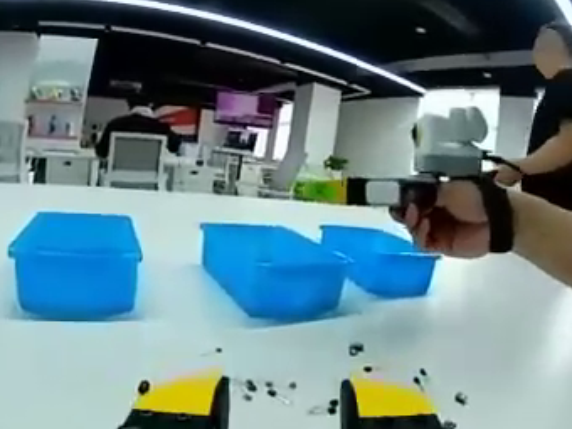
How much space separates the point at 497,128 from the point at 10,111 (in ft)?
21.232

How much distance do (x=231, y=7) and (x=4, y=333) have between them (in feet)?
13.076

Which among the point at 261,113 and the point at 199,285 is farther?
the point at 261,113

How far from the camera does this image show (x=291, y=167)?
9.111 feet

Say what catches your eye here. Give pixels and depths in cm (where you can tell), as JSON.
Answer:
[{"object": "person", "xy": [559, 120]}, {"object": "white table", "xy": [14, 372], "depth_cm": 15.9}]

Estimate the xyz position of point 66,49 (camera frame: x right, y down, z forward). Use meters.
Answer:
(-2.446, -1.873, 3.118)

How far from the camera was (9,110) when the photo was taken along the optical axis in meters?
3.226

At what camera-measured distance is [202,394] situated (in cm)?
9.4

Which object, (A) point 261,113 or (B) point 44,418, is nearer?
(B) point 44,418

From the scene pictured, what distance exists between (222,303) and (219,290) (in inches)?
1.34

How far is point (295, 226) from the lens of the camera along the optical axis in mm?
814

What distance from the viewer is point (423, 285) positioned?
45.8cm

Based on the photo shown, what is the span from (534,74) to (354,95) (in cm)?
282.7

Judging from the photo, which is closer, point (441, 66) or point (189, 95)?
point (441, 66)

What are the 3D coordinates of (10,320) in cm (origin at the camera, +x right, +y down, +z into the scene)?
(-22.0, 8.5, 21.3)

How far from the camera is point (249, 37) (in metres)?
4.385

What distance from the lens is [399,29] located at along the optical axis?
11.361ft

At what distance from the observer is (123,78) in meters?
4.540
